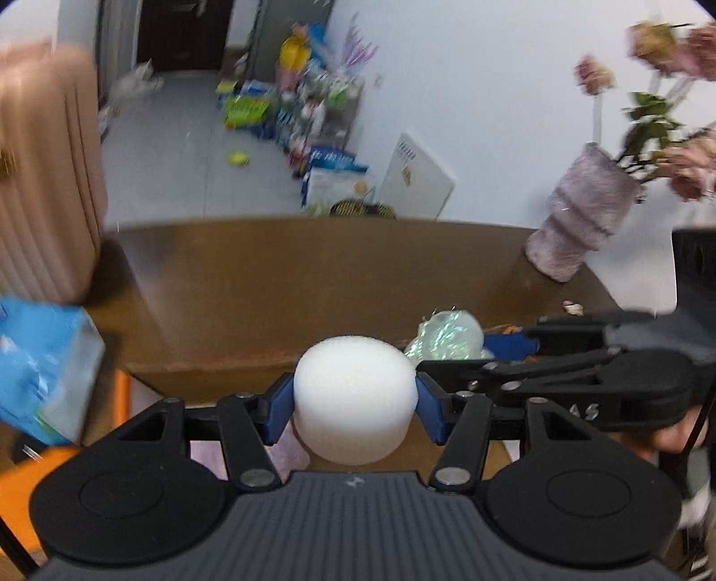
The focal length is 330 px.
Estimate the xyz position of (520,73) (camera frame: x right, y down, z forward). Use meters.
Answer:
(0.481, -0.663, 0.735)

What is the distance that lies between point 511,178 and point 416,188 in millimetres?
454

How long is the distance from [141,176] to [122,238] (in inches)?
67.05

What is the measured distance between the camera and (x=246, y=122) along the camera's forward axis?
2.141 meters

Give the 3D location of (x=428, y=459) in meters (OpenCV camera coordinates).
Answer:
(0.063, 0.141, 0.263)

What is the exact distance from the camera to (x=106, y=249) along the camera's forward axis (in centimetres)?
30.6

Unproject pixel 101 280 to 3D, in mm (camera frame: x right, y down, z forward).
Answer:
(-271, -19, 280)

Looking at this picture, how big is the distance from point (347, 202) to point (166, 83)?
3132mm

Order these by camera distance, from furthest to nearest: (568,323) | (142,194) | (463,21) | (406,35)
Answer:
(142,194)
(406,35)
(463,21)
(568,323)

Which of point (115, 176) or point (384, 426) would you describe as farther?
point (115, 176)

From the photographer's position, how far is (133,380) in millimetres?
172

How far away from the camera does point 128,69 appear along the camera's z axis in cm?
242.3

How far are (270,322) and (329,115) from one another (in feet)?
5.623

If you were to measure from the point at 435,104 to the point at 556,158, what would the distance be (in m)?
0.592

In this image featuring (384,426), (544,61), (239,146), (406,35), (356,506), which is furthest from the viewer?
(239,146)

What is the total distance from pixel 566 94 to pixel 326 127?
139.1 centimetres

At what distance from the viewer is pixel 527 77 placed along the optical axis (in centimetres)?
71.5

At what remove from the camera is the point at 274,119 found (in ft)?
6.991

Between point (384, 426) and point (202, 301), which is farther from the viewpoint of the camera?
point (202, 301)

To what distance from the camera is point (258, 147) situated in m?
2.058

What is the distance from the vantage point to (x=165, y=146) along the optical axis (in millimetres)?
1825

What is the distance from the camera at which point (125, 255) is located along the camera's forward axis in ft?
1.012
